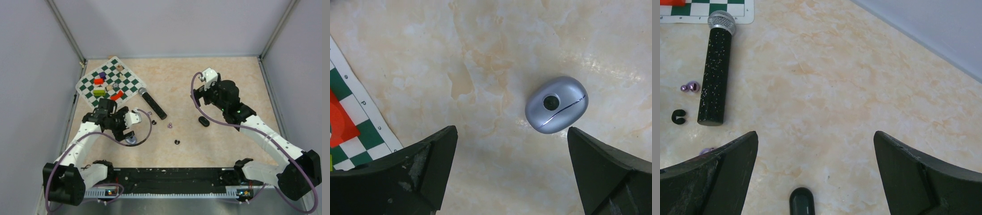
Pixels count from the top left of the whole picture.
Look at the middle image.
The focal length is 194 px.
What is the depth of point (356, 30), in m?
0.22
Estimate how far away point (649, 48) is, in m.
0.18
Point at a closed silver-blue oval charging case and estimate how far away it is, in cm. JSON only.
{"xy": [556, 110], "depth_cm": 18.2}
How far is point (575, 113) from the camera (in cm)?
18.1
